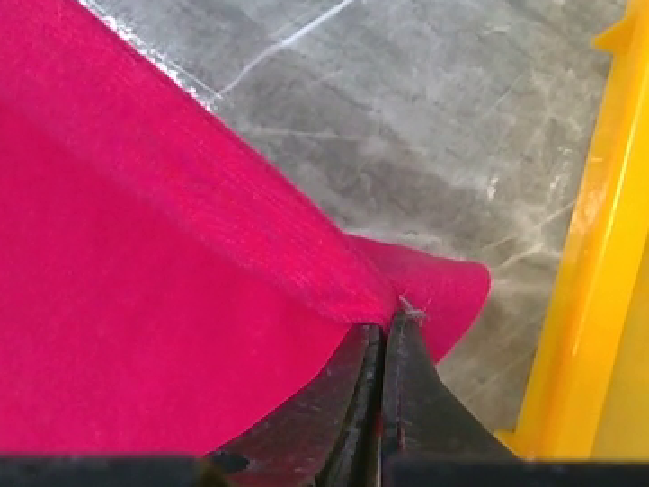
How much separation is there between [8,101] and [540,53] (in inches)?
6.43

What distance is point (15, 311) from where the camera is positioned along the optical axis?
22.0 centimetres

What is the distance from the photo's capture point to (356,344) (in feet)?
0.413

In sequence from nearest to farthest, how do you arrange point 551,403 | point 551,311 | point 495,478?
point 495,478 < point 551,403 < point 551,311

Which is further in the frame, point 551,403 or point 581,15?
point 581,15

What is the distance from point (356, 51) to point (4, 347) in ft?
0.453

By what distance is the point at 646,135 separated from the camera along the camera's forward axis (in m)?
0.158

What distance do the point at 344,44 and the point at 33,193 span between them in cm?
10.3

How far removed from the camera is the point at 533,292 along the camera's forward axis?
8.73 inches

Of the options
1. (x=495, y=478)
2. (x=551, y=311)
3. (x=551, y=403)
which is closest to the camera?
(x=495, y=478)

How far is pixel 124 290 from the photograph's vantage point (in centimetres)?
22.0

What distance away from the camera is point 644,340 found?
220 millimetres

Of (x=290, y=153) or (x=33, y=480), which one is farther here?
(x=290, y=153)

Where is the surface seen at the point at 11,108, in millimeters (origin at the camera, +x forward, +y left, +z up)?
(222, 92, 40)

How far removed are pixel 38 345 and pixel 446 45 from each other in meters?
0.154

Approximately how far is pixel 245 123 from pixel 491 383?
0.369 feet

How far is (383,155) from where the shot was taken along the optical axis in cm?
22.1

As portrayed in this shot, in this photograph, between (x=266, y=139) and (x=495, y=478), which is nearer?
(x=495, y=478)

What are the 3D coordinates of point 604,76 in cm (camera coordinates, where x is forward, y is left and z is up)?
(22.1, -9.1, 5.5)

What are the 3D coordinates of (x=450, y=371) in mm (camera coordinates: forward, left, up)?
(221, -40, -40)

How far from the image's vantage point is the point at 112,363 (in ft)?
0.724

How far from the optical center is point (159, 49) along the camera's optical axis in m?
0.220

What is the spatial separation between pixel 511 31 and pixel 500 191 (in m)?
0.051
